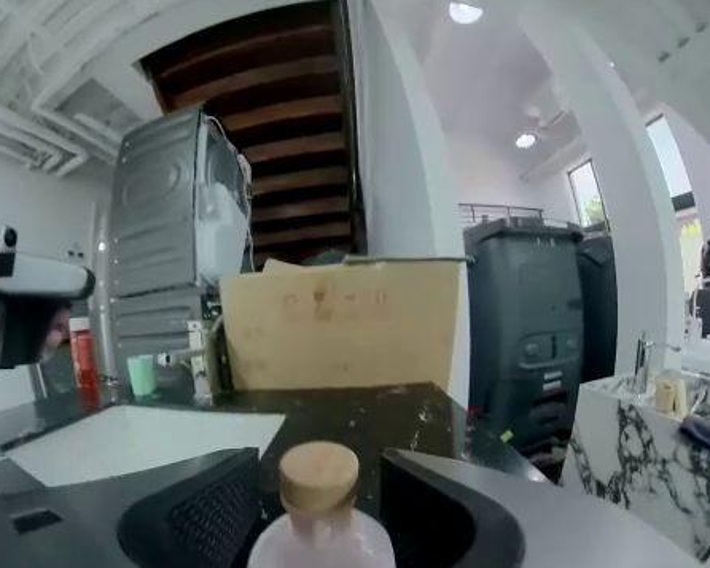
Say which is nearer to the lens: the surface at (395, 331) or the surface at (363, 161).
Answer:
The surface at (395, 331)
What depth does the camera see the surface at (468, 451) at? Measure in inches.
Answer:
About 8.7 inches
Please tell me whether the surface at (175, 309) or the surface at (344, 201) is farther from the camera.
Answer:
The surface at (344, 201)
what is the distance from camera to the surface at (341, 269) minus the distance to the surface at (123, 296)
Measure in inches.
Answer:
About -9.9 inches
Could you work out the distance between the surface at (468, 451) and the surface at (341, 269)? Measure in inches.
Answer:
About 14.4 inches
